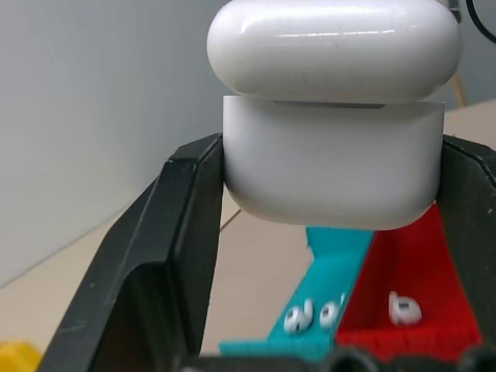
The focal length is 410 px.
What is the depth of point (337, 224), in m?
0.09
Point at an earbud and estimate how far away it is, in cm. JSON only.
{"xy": [403, 307], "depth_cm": 24.1}
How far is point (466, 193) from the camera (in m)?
0.08
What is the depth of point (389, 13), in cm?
7.5
